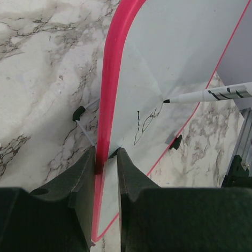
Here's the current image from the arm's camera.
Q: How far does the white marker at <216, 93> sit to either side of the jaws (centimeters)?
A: right 8.1 cm
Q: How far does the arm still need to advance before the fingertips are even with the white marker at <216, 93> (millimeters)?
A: about 36 mm
